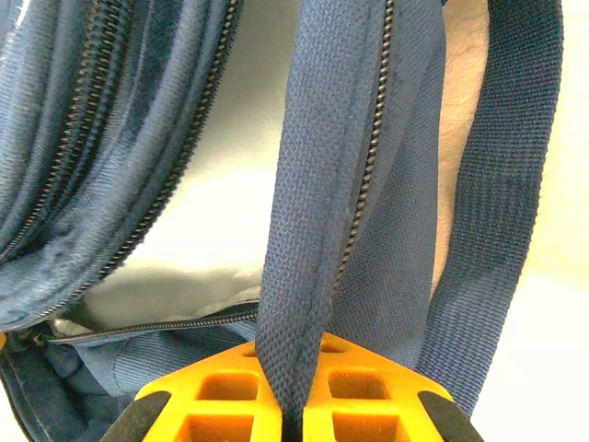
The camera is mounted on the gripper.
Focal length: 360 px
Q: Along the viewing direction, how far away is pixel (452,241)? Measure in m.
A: 0.125
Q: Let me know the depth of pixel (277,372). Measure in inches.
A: 2.7
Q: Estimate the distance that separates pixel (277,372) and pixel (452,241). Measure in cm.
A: 8.3
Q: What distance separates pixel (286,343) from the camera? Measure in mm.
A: 67
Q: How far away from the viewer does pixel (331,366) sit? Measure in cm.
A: 7.3
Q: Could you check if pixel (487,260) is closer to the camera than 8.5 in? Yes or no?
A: Yes
